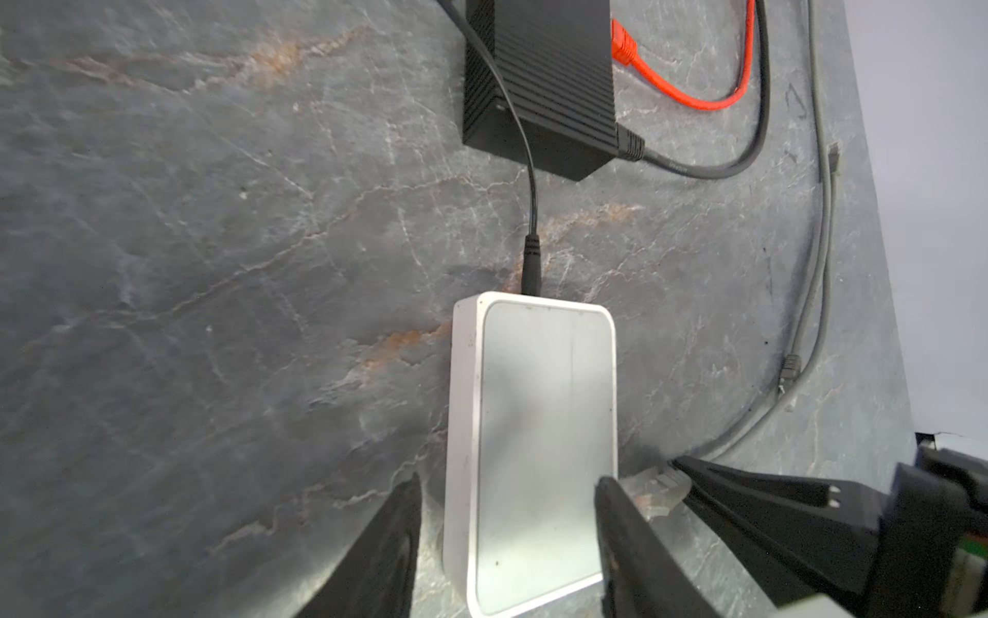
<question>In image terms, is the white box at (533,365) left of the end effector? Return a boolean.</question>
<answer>false</answer>
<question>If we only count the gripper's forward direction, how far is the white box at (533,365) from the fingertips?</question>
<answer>approximately 47mm</answer>
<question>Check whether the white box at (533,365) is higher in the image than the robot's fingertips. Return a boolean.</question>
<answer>true</answer>
